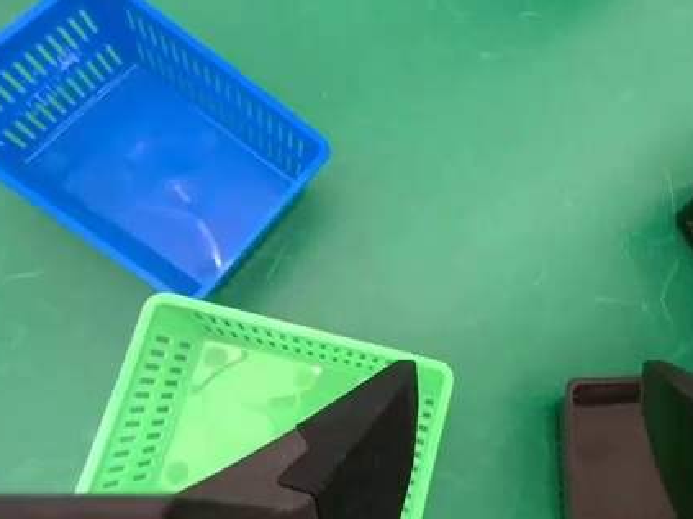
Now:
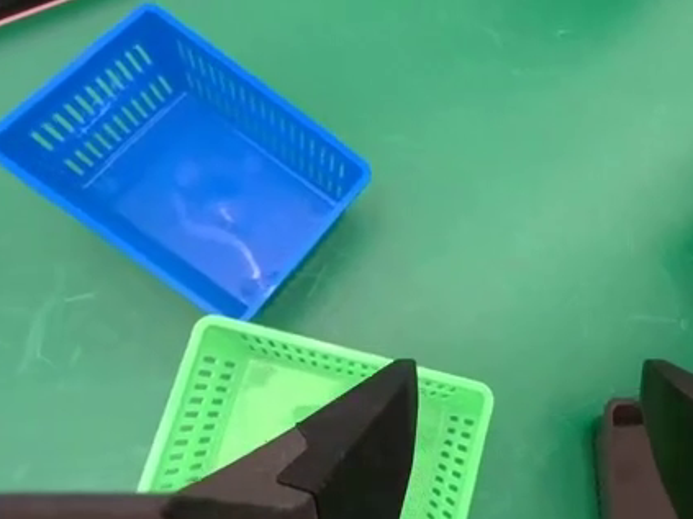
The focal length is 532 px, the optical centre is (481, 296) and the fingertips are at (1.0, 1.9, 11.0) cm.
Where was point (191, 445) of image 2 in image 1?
[143, 427]
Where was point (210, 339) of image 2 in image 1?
[162, 318]
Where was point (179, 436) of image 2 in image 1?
[129, 417]
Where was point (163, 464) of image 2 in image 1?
[111, 446]
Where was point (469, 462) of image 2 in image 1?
[429, 442]
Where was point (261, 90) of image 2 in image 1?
[215, 63]
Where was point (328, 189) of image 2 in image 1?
[286, 166]
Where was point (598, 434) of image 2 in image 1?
[561, 415]
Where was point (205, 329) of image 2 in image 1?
[156, 308]
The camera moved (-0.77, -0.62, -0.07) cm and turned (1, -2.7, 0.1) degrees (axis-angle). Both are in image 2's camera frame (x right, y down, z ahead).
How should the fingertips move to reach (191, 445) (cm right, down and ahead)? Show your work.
Match in image 1: (143, 427)
Lens distortion: small, but the shift is too small to rely on once the turn is undone
Estimated depth ~ 26.4 cm
Right of the camera ~ -14.5 cm
Down from the camera ~ 7.5 cm
From the fingertips = (right, down, depth) - fingertips = (-14.5, 7.5, 26.4) - (1.0, 1.9, 11.0) = (-15.5, 5.6, 15.4) cm
Would the fingertips close on that exact spot? no
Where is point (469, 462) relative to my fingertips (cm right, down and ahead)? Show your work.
Match in image 1: (429, 442)
Lens distortion: small
With the camera's turn undone = (429, 442) rotated by (-1, 2.7, -0.1) degrees = (454, 452)
Shift in x = 454 - 469 = -15 px
Pixels from centre = 454 - 481 = -27 px
Depth = (focal length * move right - pixels from centre * move ahead) / shift = (532 * (-0.77) - (-27) * (-0.07)) / (-15) = (-409.64 - 1.89) / (-15) = -411.53 / (-15) = 27.4 cm
Right of the camera = (x - centre x) * depth / focal length = (469 - 481) * 27.4 / 532 = -0.6 cm
Down from the camera = (y - centre y) * depth / focal length = (462 - 296) * 27.4 / 532 = 8.5 cm
From the fingertips = (right, down, depth) - fingertips = (-0.6, 8.5, 27.4) - (1.0, 1.9, 11.0) = (-1.6, 6.6, 16.4) cm
Would the fingertips close on that exact spot? no
